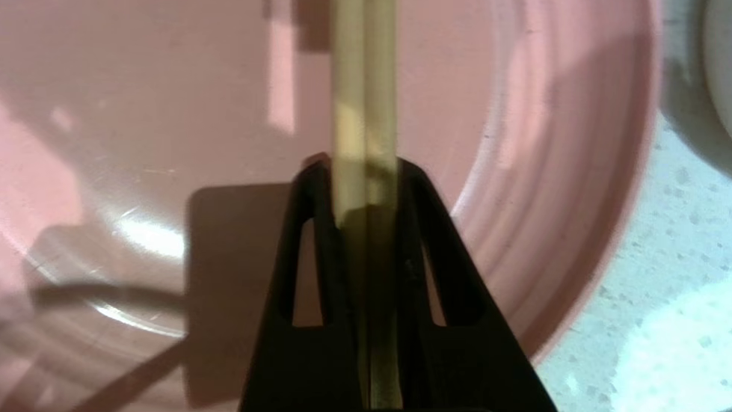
<question>How far does point (493, 223) lie from the point of view of this shot? Give it in cm. Format: JSON</question>
<answer>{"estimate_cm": 14.0}</answer>
<question>Which one is farther, camera-wise: point (41, 50) or point (511, 31)? Format: JSON</question>
<answer>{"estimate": "point (511, 31)"}</answer>
<question>Which is farther away in this picture, point (448, 2) or point (721, 401)? Format: JSON</question>
<answer>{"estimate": "point (721, 401)"}</answer>
